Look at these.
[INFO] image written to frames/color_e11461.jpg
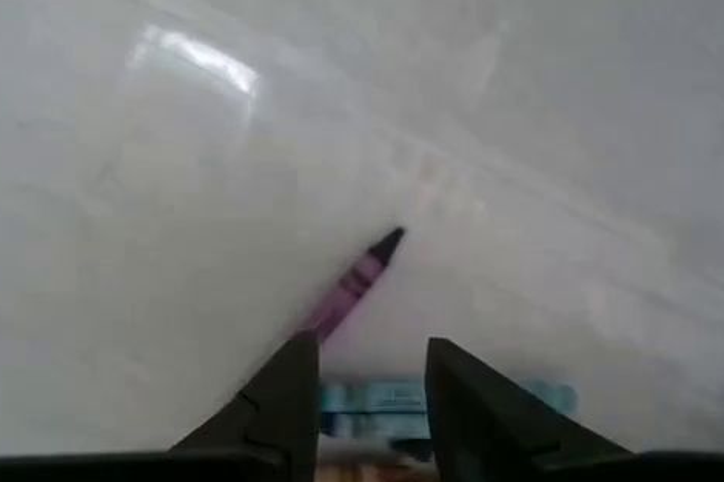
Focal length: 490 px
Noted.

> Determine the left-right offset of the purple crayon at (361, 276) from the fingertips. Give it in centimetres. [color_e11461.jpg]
Left 0.1 centimetres
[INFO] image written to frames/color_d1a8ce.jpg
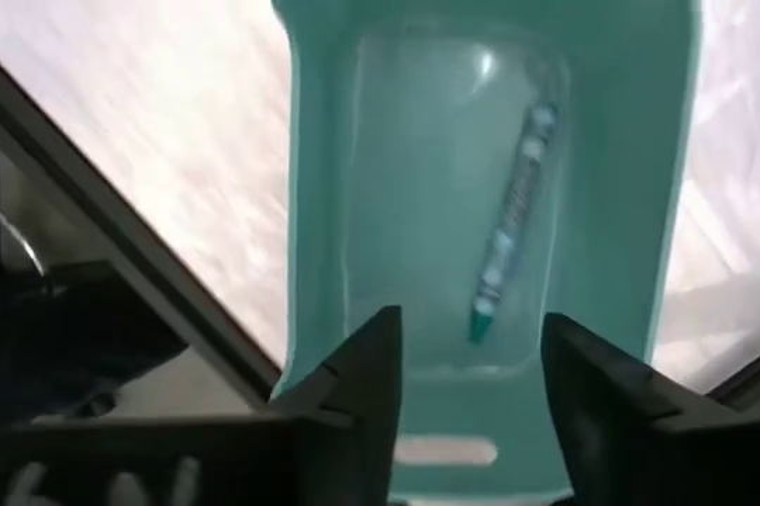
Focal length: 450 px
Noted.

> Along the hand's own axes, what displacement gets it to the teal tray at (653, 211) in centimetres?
Right 5.1 centimetres, up 2.3 centimetres, forward 2.7 centimetres
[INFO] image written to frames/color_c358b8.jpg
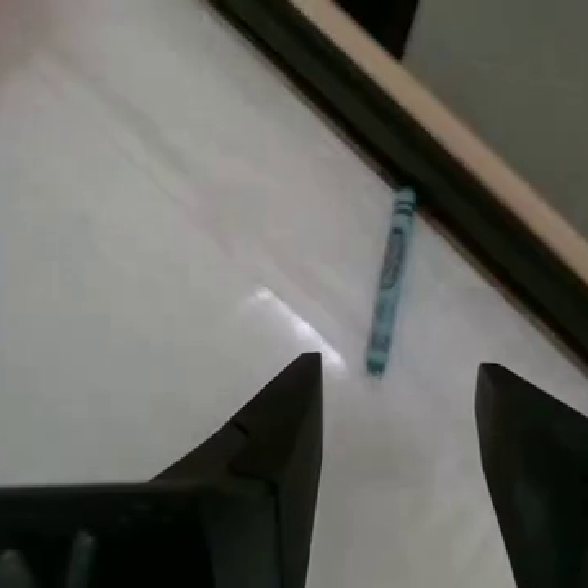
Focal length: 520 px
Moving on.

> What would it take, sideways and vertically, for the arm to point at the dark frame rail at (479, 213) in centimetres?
Right 4.9 centimetres, up 0.5 centimetres
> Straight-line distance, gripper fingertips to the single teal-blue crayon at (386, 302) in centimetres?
14.4 centimetres
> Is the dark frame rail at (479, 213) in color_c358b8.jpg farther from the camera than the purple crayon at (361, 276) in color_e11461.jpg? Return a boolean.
True
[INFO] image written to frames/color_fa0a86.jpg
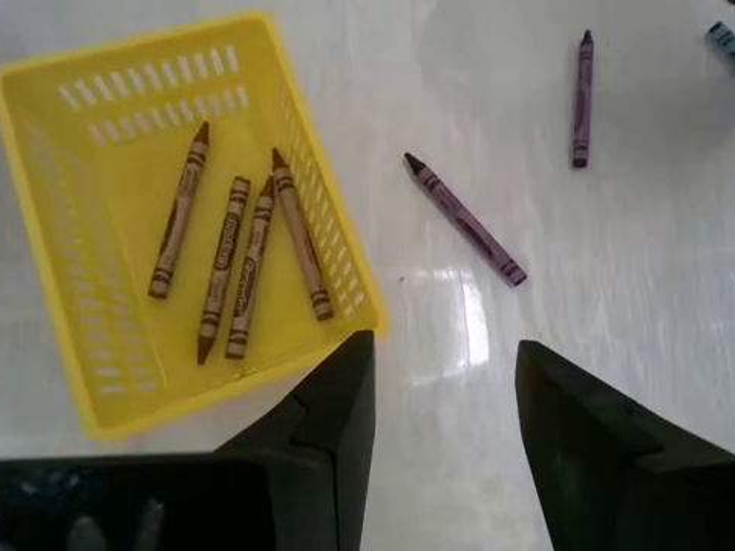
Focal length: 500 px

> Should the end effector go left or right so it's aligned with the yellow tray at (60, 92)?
Left
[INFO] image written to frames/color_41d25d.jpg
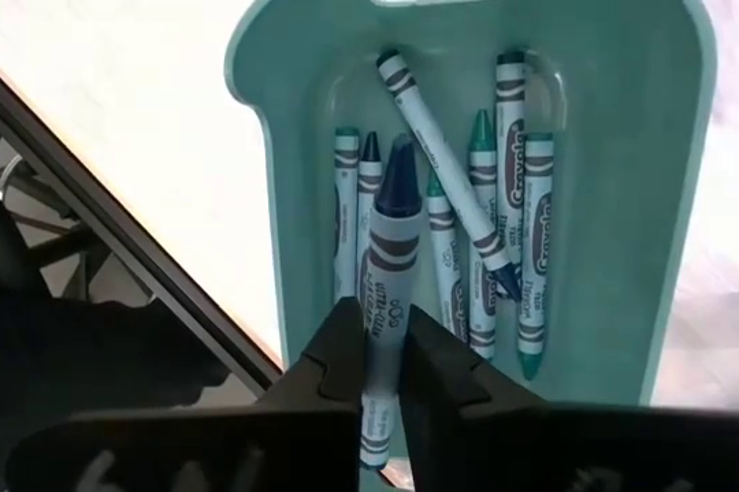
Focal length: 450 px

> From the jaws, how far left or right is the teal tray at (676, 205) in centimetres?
Right 6.0 centimetres
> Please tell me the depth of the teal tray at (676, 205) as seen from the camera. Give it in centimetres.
9.3 centimetres
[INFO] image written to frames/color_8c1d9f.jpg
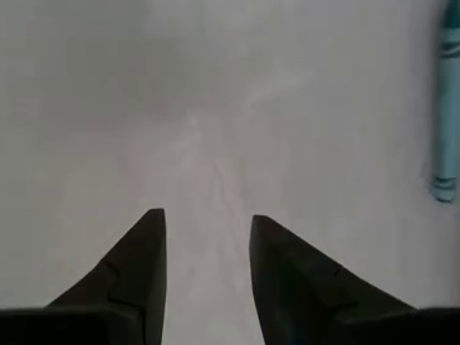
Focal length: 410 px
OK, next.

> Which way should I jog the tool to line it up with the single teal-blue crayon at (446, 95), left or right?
Right
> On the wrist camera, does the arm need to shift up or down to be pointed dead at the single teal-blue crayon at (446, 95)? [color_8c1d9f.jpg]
Up
